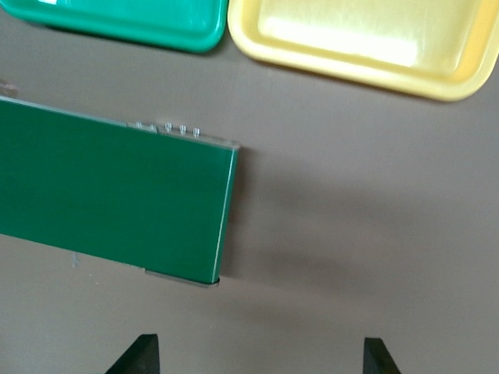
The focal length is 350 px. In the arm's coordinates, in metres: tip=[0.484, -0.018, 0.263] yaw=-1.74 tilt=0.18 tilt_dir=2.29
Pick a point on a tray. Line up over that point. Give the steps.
Tray: pixel (434, 49)
Going straight down, the gripper lands at: (300, 212)
Offset right in the picture: about 0.139 m
Offset up in the picture: about 0.177 m
Picture right, in the arm's axes = (cos(yaw), sin(yaw)) = (cos(-1.74), sin(-1.74)) = (-0.168, -0.986)
Picture up, in the arm's axes = (-sin(yaw), cos(yaw)) = (0.986, -0.168)
Move = offset right * picture right + offset up * picture up = 0.139 * (-0.168, -0.986) + 0.177 * (0.986, -0.168) = (0.151, -0.167) m
Goal = tip + move = (0.484, -0.018) + (0.151, -0.167) = (0.635, -0.185) m
Length of the move = sqrt(0.151^2 + (-0.167)^2) = 0.225 m
Lined up before the move (within 0.02 m)? 0.225 >= 0.02, so no
